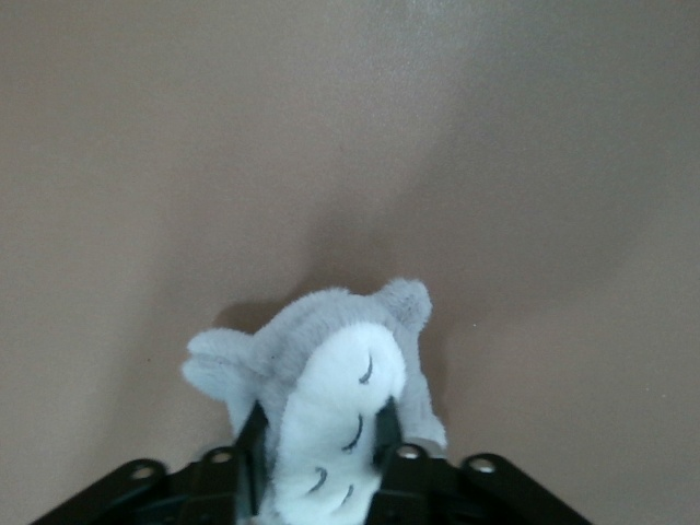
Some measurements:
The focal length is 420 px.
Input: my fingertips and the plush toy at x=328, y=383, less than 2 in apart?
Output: Yes.
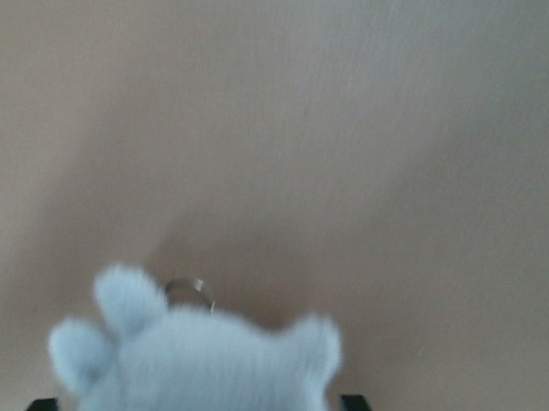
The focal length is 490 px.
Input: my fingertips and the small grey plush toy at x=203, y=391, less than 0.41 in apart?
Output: No.
